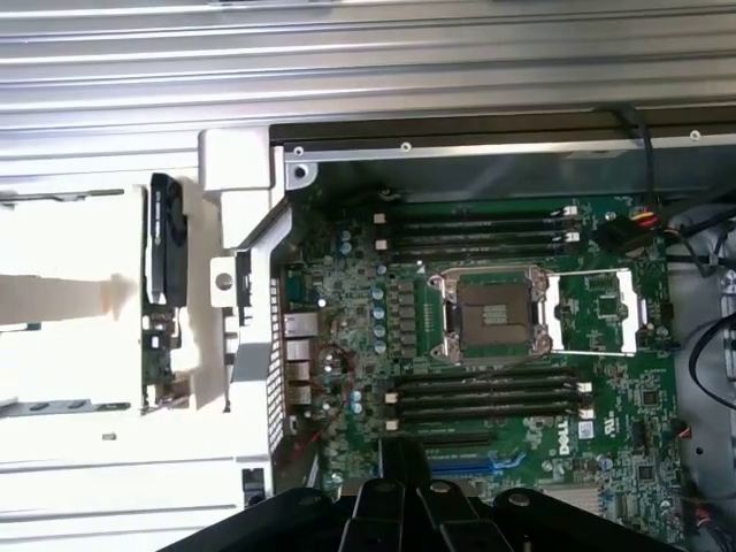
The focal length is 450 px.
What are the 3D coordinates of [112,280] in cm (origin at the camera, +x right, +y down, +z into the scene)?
(-20.9, -0.1, 36.9)

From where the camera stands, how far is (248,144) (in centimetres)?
21.1

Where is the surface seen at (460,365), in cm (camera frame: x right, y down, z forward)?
(7.4, 6.6, 35.7)

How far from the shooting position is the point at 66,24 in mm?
391

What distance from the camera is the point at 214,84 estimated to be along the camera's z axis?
1.265ft

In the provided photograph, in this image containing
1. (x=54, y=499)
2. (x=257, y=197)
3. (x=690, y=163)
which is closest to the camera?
(x=257, y=197)

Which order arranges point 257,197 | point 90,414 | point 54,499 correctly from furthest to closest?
point 54,499 > point 90,414 > point 257,197

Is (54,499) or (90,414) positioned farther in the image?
(54,499)

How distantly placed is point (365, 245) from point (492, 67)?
0.190 meters

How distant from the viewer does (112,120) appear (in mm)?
385

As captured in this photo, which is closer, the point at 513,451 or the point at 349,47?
the point at 513,451

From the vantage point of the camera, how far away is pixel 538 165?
254 millimetres

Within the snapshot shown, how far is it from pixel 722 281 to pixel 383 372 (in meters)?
0.292

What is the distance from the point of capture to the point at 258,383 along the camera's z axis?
0.206 m

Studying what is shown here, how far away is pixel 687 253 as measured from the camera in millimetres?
371

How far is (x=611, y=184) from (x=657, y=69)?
14.2cm

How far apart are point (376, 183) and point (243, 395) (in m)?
0.168

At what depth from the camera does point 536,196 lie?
0.357 m

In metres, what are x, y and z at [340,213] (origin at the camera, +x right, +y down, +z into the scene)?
(-0.021, -0.054, 0.363)

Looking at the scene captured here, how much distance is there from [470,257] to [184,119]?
10.54 inches

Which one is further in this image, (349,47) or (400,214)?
(349,47)

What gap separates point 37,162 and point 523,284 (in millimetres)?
421

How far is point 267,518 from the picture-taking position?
0.307ft
